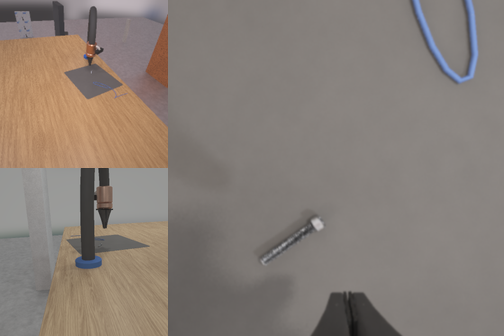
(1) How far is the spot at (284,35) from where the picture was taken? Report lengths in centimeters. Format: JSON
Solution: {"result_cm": 19.9}
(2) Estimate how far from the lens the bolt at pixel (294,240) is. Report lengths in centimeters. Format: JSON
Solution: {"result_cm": 20.6}
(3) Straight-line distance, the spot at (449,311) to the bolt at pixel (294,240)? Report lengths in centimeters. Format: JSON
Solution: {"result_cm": 10.3}
